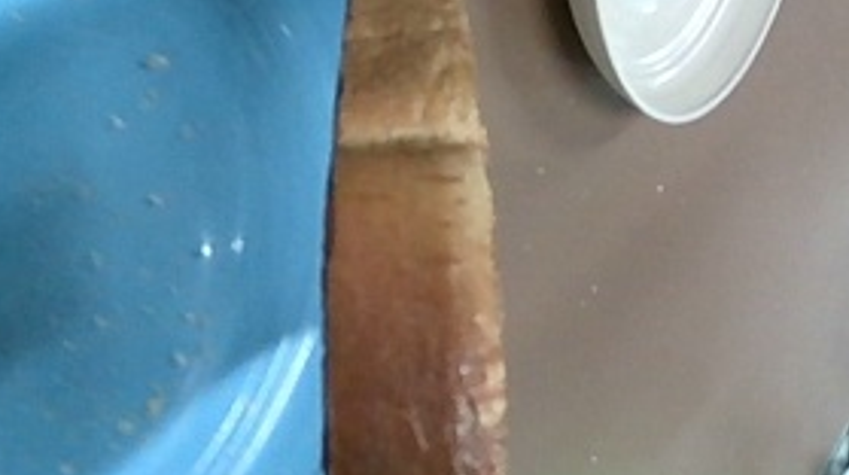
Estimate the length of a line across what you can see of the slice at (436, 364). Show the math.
Real span ≈ 1.6 cm
Opposite edges: (327, 366), (504, 363)
Apparent span = √((504 - 327)² + (366 - 363)²) = 177 px
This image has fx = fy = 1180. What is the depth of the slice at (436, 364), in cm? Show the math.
Distance = focal length · real span / apparent span = 1180 · 1.6 / 177 = 10.7 cm
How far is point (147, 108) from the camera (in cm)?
27.0
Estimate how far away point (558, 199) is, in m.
0.465
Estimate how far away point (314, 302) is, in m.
0.320
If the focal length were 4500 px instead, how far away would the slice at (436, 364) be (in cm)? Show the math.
Distance = focal length · real span / apparent span = 4500 · 1.6 / 177 = 40.7 cm
